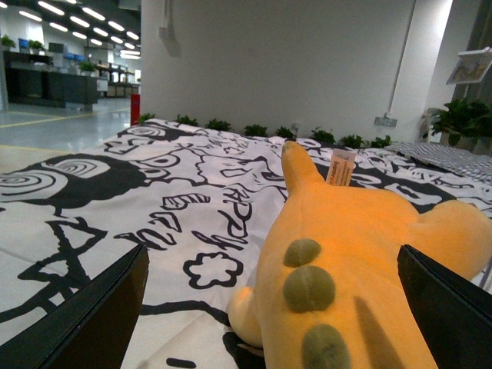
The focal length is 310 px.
1. On screen, is the yellow-orange plush animal at column 325, row 307 positioned down or up compared with the paper tag at column 342, row 157?
down
2. Tell me whether the paper tag at column 342, row 157 has to head closer to the camera or farther from the camera to reach the yellow-orange plush animal at column 325, row 307.
closer
3. Along the horizontal axis, is the gripper to the left of the yellow-orange plush animal at column 325, row 307?
yes
4. which way sideways does the paper tag at column 342, row 157 need to go in the picture to line up with the gripper?
left
